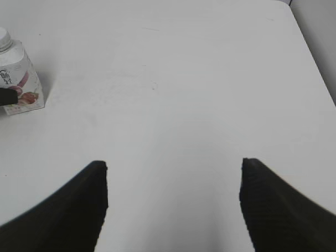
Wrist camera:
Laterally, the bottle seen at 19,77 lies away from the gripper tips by 22.9 cm left.
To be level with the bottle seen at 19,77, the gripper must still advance 31.0 cm.
